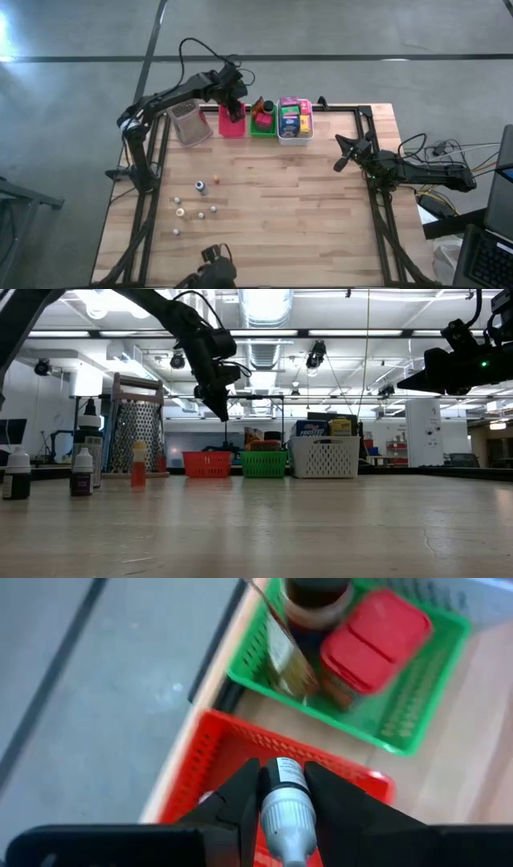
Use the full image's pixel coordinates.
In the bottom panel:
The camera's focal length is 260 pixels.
hand lateral shift for the red basket at pixel (265,752):
0.004 m left
sideways and up-down fingertip shift to the dark jar at pixel (314,597):
0.023 m right, then 0.074 m up
hand lateral shift for the green basket at pixel (401,706):
0.112 m right
the green basket at pixel (401,706) forward separation from the jaw tips along the tool axis:
0.119 m
forward gap from the jaw tips along the tool axis to the red basket at pixel (265,752):
0.126 m
end effector advance needed to reach the dark jar at pixel (314,597):
0.076 m
